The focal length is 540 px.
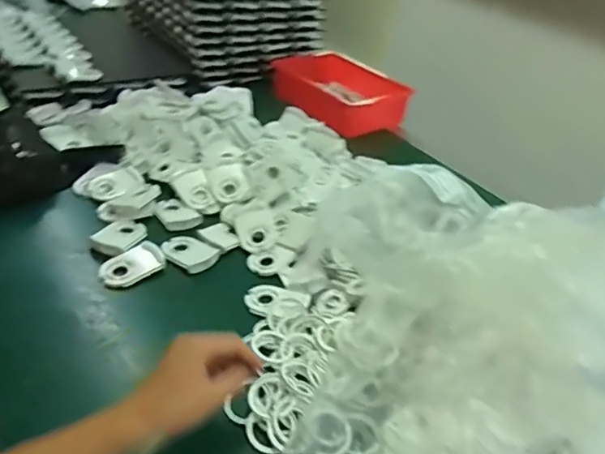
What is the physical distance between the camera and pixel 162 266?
76.1cm

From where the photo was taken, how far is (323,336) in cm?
66.3

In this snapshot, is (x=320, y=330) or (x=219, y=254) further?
(x=219, y=254)

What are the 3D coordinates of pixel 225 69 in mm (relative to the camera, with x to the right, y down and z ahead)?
(-197, -400, 1381)

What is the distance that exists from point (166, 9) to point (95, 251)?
35.42 inches

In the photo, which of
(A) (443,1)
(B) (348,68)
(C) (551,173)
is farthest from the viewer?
(C) (551,173)

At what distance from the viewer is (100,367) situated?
64.2 cm

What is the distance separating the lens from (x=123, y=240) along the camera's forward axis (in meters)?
0.80

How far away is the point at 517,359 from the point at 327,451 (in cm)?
21.1

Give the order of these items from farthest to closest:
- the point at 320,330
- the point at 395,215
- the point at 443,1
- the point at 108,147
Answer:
the point at 443,1 → the point at 108,147 → the point at 395,215 → the point at 320,330

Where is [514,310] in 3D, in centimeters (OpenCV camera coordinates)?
(21.2, 8.4, 54.5)

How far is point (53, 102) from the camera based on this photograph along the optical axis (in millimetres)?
1107

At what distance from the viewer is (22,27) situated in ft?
4.23

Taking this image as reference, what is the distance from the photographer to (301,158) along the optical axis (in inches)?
37.47

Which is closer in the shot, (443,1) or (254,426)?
(254,426)

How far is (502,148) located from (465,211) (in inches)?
55.72

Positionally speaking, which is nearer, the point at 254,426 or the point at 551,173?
the point at 254,426

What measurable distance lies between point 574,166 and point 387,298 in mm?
1698

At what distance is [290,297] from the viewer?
28.49 inches

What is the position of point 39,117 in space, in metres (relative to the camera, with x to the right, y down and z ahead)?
(-0.519, -0.215, 1.074)

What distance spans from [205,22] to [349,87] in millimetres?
408

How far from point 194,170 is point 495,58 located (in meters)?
1.39

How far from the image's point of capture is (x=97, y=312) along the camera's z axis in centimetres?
68.0
